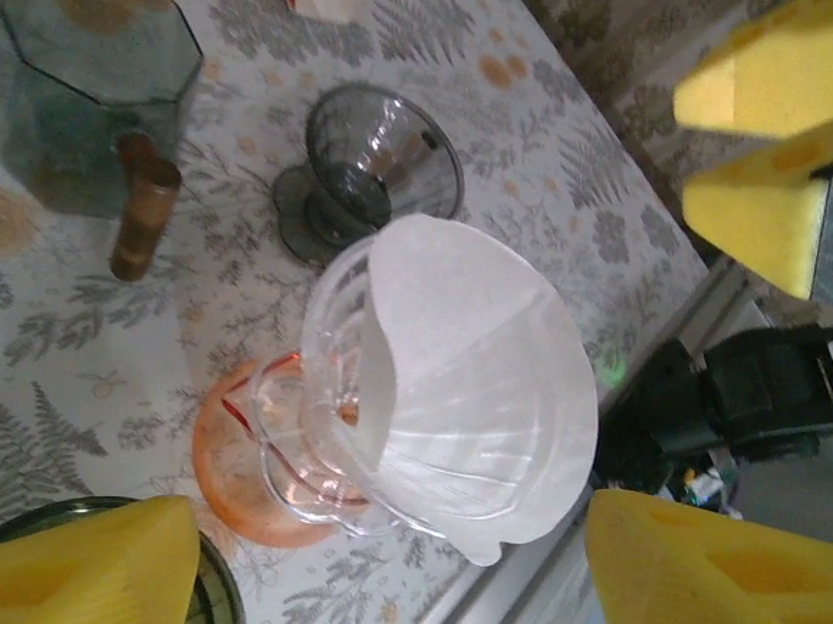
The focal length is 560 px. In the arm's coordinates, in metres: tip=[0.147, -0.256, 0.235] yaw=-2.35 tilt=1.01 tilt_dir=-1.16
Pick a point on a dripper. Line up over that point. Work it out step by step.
Dripper: pixel (277, 464)
Spot straight below the gripper: (159, 561)
Error right in the picture: about 0.024 m
Error up in the picture: about 0.034 m
Picture right, in the arm's axes = (cos(yaw), sin(yaw)) = (cos(-2.35), sin(-2.35)) = (-0.703, -0.711)
Picture up, in the arm's axes = (-sin(yaw), cos(yaw)) = (0.711, -0.703)
Move = error right * picture right + error up * picture up = 0.024 * (-0.703, -0.711) + 0.034 * (0.711, -0.703) = (0.007, -0.041) m
Target = tip + move = (0.147, -0.256) + (0.007, -0.041) = (0.154, -0.297) m
Length of the move = sqrt(0.007^2 + (-0.041)^2) = 0.042 m
Lined up to begin with (within 0.02 m)? 0.042 >= 0.02, so no
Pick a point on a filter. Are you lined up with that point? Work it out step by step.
Filter: pixel (484, 377)
Spot straight below the gripper: (159, 561)
Error right in the picture: about 0.088 m
Error up in the picture: about 0.063 m
Picture right, in the arm's axes = (cos(yaw), sin(yaw)) = (cos(-2.35), sin(-2.35)) = (-0.703, -0.711)
Picture up, in the arm's axes = (-sin(yaw), cos(yaw)) = (0.711, -0.703)
Move = error right * picture right + error up * picture up = 0.088 * (-0.703, -0.711) + 0.063 * (0.711, -0.703) = (-0.017, -0.107) m
Target = tip + move = (0.147, -0.256) + (-0.017, -0.107) = (0.130, -0.363) m
Length of the move = sqrt((-0.017)^2 + (-0.107)^2) = 0.108 m
Lined up (within 0.02 m)? 0.108 >= 0.02, so no
